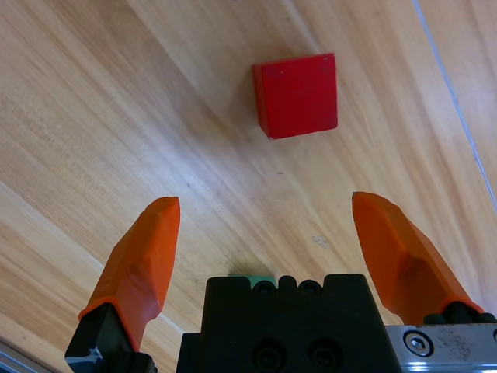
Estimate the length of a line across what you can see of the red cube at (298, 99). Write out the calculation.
Actual size ≈ 4.0 cm
Edge pixels: (292, 58), (303, 134)
Size in pixels = √((303 - 292)² + (134 - 58)²) = 77 px
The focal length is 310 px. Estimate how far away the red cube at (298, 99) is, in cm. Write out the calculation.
Distance = focal length · actual size / size in pixels = 310 · 4.0 / 77 = 16.1 cm
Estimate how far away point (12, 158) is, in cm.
19.6
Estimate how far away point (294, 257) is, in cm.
25.4
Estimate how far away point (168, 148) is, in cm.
20.6
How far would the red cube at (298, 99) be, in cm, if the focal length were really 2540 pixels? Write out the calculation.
Distance = focal length · actual size / size in pixels = 2540 · 4.0 / 77 = 131.9 cm
